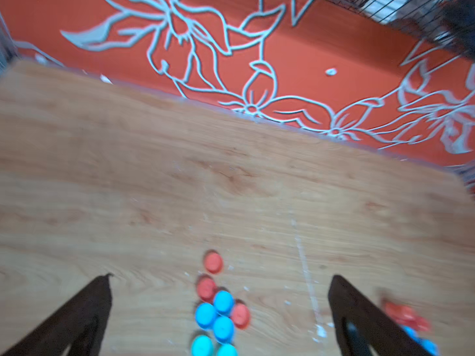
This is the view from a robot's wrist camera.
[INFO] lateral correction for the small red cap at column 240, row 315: Right
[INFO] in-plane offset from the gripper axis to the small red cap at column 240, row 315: Right: 3.1 centimeters and down: 21.1 centimeters
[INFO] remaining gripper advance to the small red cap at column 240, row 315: 10.9 centimeters
